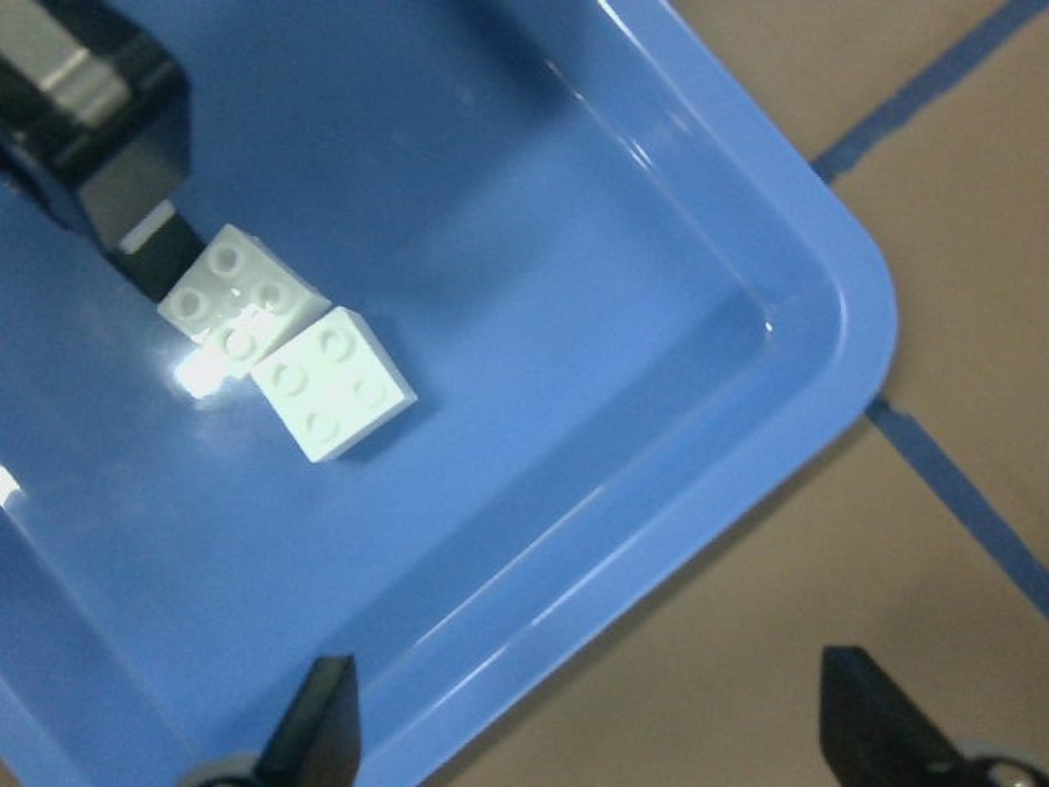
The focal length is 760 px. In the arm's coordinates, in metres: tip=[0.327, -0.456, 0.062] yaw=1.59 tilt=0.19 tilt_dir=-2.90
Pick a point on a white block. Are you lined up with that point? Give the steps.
White block: at (333, 384)
Going straight down, the gripper lands at: (580, 630)
Offset right in the picture ≈ -0.067 m
Offset up in the picture ≈ 0.064 m
Picture right, in the arm's axes = (cos(yaw), sin(yaw)) = (cos(1.59), sin(1.59)) = (-0.019, 1.000)
Picture up, in the arm's axes = (-sin(yaw), cos(yaw)) = (-1.000, -0.019)
Move = offset right × picture right + offset up × picture up = -0.067 × (-0.019, 1.000) + 0.064 × (-1.000, -0.019) = (-0.063, -0.068) m
Target = tip + move = (0.327, -0.456) + (-0.063, -0.068) = (0.264, -0.524) m
Length of the move = √((-0.063)² + (-0.068)²) = 0.093 m
Lined up (within 0.02 m)? 0.093 ≥ 0.02, so no
